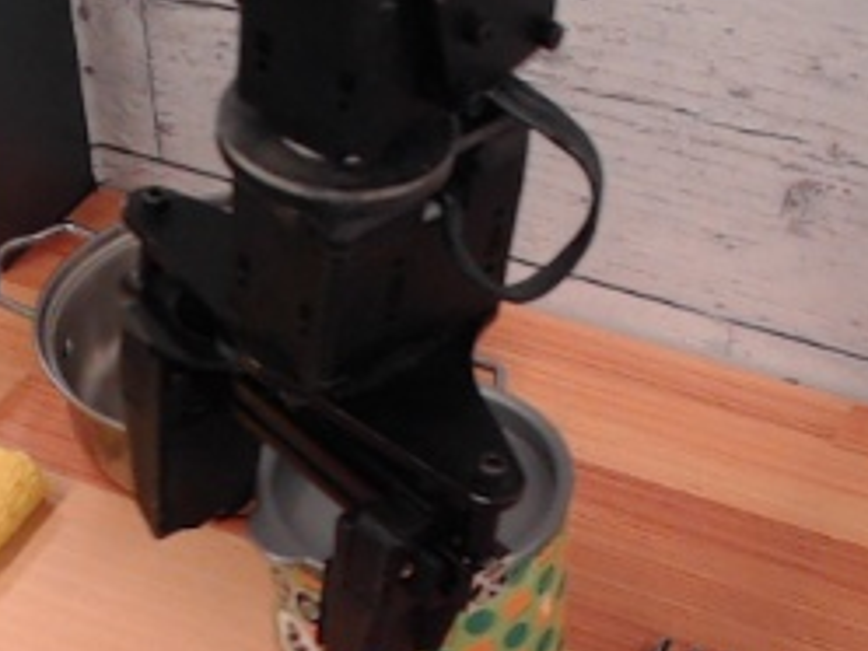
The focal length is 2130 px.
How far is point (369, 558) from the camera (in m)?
0.38
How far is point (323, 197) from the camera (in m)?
0.34
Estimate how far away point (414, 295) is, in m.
0.37
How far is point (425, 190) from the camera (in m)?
0.35
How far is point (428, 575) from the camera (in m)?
0.38
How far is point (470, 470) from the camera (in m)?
0.36
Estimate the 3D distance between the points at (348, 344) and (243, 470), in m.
0.08
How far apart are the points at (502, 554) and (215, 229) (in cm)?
8.6
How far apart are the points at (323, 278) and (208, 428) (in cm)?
7.6
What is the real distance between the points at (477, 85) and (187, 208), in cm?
8.5
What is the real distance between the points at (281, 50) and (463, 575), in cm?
9.5
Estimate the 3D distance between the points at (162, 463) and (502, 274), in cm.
8.0
